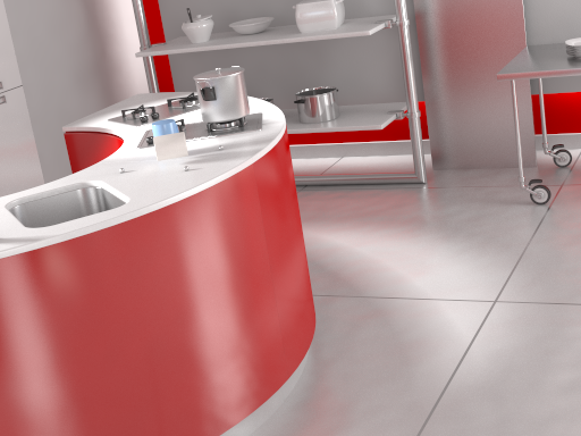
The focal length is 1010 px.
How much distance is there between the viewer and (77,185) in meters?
3.23

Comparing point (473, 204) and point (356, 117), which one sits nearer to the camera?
point (473, 204)

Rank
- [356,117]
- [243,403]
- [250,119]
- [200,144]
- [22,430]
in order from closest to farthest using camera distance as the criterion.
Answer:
[22,430], [243,403], [200,144], [250,119], [356,117]

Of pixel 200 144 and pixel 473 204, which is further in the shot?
pixel 473 204

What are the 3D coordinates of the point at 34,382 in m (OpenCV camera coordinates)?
(-0.70, 0.45, 2.75)

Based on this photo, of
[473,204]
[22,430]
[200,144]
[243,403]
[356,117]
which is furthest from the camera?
[356,117]

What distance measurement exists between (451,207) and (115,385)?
2.77m

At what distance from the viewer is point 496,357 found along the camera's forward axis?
3.58 metres

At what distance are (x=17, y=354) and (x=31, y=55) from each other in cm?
349

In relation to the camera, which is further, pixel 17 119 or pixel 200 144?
pixel 17 119

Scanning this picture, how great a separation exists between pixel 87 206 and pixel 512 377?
1.52 m

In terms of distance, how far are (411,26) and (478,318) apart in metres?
2.38

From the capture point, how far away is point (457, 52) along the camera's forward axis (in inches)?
222

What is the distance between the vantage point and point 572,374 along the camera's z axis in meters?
3.39

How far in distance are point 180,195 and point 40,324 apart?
0.54m

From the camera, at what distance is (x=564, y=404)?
321 centimetres

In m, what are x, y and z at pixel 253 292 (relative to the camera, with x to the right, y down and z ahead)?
(-0.12, 0.24, 3.22)

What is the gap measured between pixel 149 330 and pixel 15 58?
10.8 feet

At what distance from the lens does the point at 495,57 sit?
5558 millimetres

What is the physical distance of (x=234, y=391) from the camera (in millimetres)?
3168

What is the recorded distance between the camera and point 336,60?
19.8 feet

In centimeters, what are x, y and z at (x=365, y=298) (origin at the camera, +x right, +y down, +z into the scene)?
(32, 34, 426)

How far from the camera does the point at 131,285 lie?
9.33 feet
